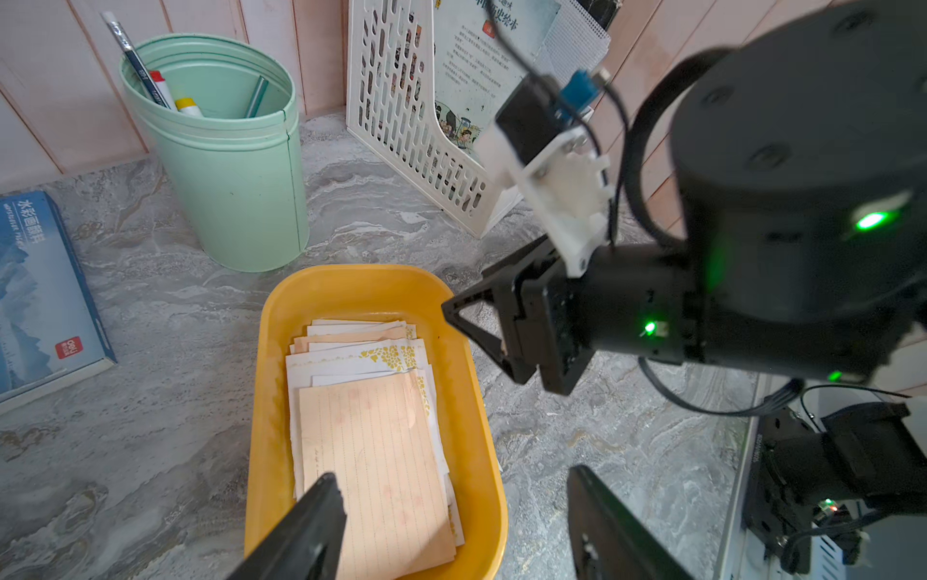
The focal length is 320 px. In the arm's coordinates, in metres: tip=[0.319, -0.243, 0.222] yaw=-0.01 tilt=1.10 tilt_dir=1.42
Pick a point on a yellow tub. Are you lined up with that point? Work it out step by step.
Yellow tub: at (365, 293)
Going straight down, the gripper lands at: (389, 517)
Gap right in the picture ≈ -0.044 m
Gap up in the picture ≈ 0.163 m
Picture right, in the arm's axes = (cos(yaw), sin(yaw)) = (cos(-0.01), sin(-0.01)) = (1.000, -0.010)
Picture up, in the arm's axes = (-sin(yaw), cos(yaw)) = (0.010, 1.000)
Move = gap right * picture right + gap up * picture up = -0.044 * (1.000, -0.010) + 0.163 * (0.010, 1.000) = (-0.042, 0.163) m
Goal = tip + move = (0.319, -0.243) + (-0.042, 0.163) = (0.277, -0.080) m
Distance to move = sqrt((-0.042)^2 + 0.163^2) = 0.168 m
Lined up (within 0.02 m)? 0.168 >= 0.02, so no
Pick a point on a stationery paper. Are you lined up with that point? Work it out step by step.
Stationery paper: at (362, 421)
Going straight down, the gripper lands at: (389, 517)
Gap right in the picture ≈ -0.030 m
Gap up in the picture ≈ 0.063 m
Picture right, in the arm's axes = (cos(yaw), sin(yaw)) = (cos(-0.01), sin(-0.01)) = (1.000, -0.010)
Picture up, in the arm's axes = (-sin(yaw), cos(yaw)) = (0.010, 1.000)
Move = gap right * picture right + gap up * picture up = -0.030 * (1.000, -0.010) + 0.063 * (0.010, 1.000) = (-0.029, 0.063) m
Goal = tip + move = (0.319, -0.243) + (-0.029, 0.063) = (0.290, -0.180) m
Distance to move = sqrt((-0.029)^2 + 0.063^2) = 0.069 m
Lined up (within 0.02 m)? 0.069 >= 0.02, so no
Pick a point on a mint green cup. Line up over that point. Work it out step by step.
Mint green cup: at (230, 160)
Going straight down, the gripper lands at: (389, 517)
Gap right in the picture ≈ -0.146 m
Gap up in the picture ≈ 0.195 m
Picture right, in the arm's axes = (cos(yaw), sin(yaw)) = (cos(-0.01), sin(-0.01)) = (1.000, -0.010)
Picture up, in the arm's axes = (-sin(yaw), cos(yaw)) = (0.010, 1.000)
Move = gap right * picture right + gap up * picture up = -0.146 * (1.000, -0.010) + 0.195 * (0.010, 1.000) = (-0.144, 0.196) m
Goal = tip + move = (0.319, -0.243) + (-0.144, 0.196) = (0.175, -0.047) m
Distance to move = sqrt((-0.144)^2 + 0.196^2) = 0.243 m
Lined up before the move (within 0.02 m)? 0.243 >= 0.02, so no
